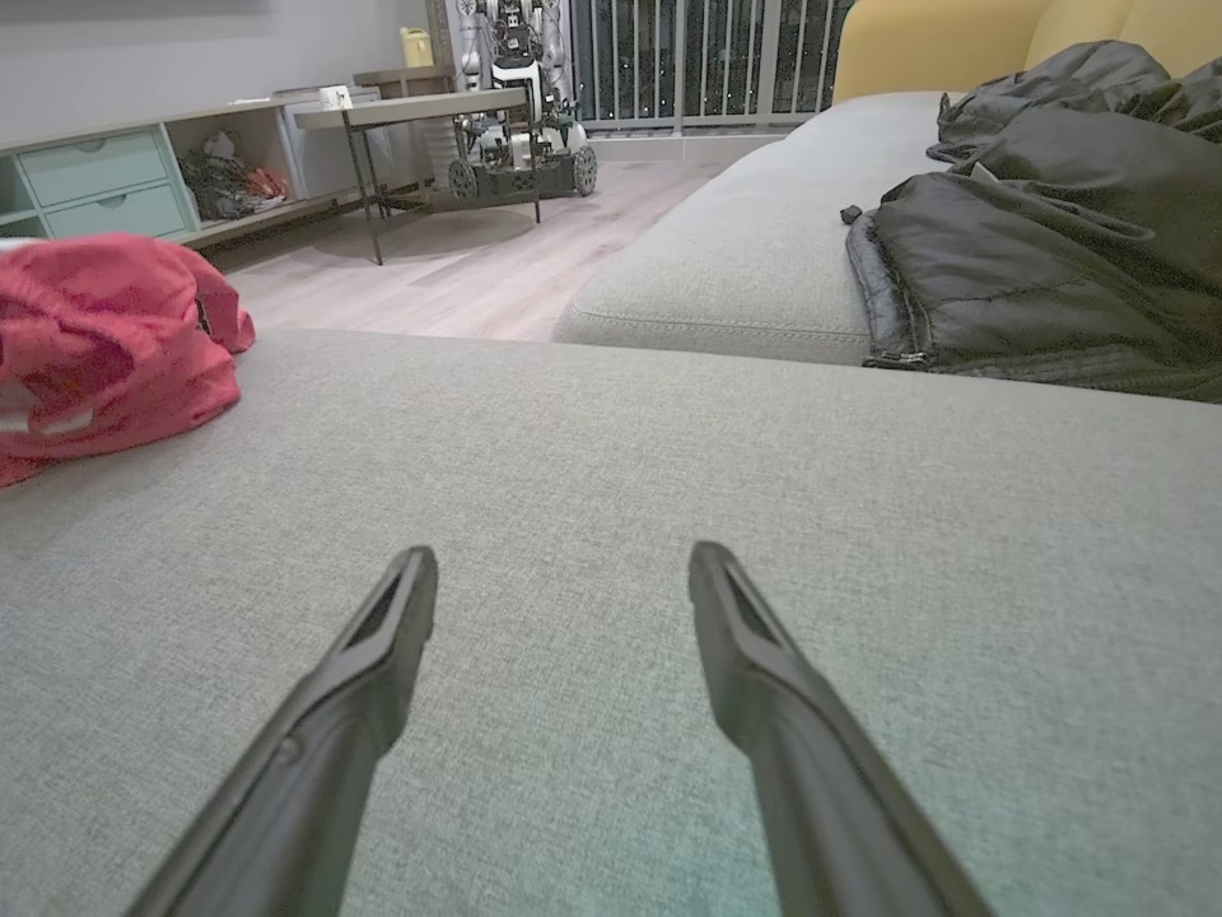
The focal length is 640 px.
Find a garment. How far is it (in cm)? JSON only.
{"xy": [61, 358], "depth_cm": 28.5}
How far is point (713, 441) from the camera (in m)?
0.270
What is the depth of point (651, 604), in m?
0.193
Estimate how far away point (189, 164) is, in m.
2.213
